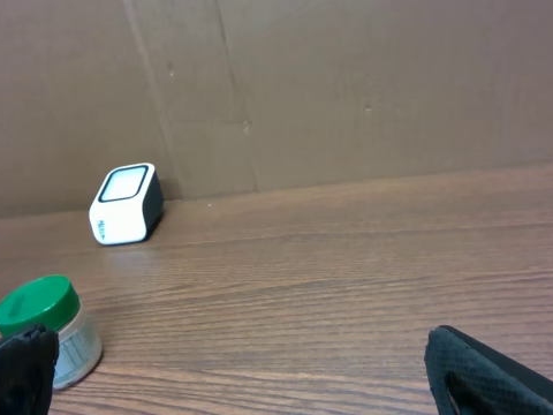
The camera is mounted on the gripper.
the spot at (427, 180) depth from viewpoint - 582 millimeters
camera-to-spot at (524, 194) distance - 497 millimeters
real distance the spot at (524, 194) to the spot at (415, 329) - 285 millimeters
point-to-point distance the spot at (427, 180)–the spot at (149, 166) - 442 millimeters
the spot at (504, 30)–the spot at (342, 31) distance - 204 millimeters
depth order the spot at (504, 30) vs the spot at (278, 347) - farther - the spot at (504, 30)
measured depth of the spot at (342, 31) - 527 millimeters
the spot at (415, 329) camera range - 329 millimeters
